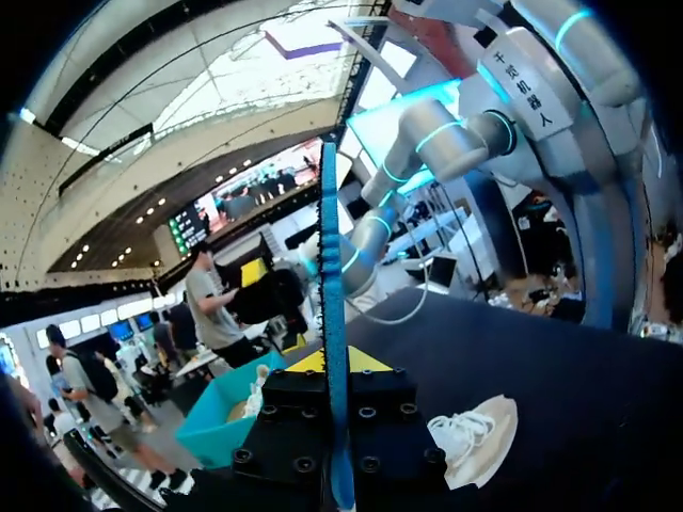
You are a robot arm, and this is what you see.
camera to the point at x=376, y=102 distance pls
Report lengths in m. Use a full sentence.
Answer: The photo places the point at x=376, y=102 at a depth of 3.01 m.
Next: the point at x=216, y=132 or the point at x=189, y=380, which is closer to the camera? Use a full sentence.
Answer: For the point at x=216, y=132 versus the point at x=189, y=380, closer to the camera is the point at x=189, y=380.
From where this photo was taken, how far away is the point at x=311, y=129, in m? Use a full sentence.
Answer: The point at x=311, y=129 has a depth from the camera of 5.60 m.
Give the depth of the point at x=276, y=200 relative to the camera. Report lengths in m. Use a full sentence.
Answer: The point at x=276, y=200 has a depth from the camera of 6.47 m.
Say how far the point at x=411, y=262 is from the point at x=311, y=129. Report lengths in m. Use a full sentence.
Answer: The estimated distance from the point at x=311, y=129 to the point at x=411, y=262 is 4.80 m.
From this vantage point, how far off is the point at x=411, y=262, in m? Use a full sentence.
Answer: Measured from the camera, the point at x=411, y=262 is 3.30 m away.
